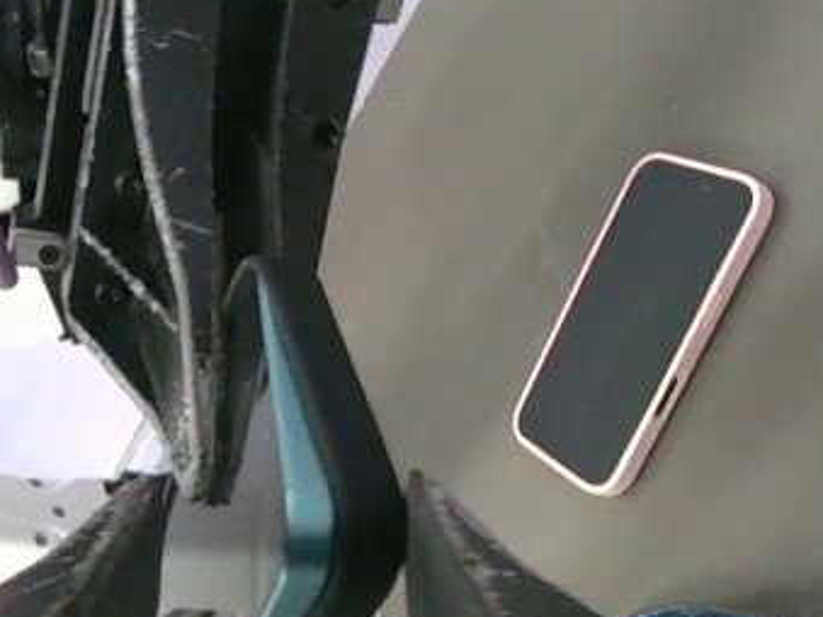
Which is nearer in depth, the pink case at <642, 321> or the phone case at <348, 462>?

The phone case.

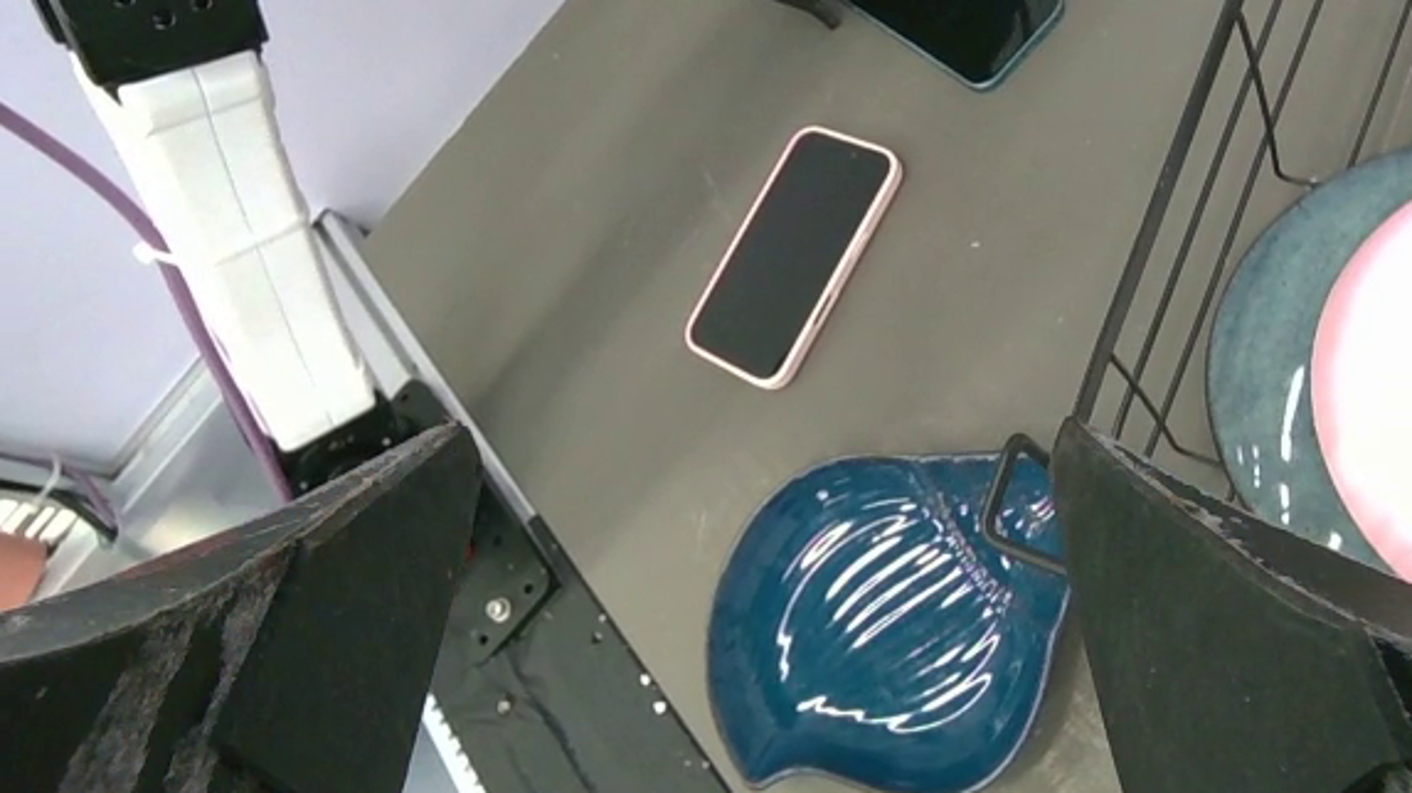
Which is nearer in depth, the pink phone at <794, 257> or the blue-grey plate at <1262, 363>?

The blue-grey plate.

